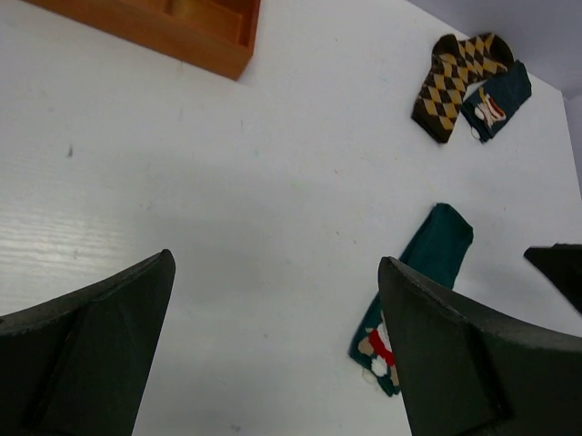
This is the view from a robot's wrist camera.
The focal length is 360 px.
fingertip plane to the teal fabric at 435,252	7.4 inches.
left or right from the gripper to the wooden tray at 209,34	Left.
lateral correction for the teal fabric at 435,252	Right.
the wooden tray distance from viewpoint	13.4 inches.
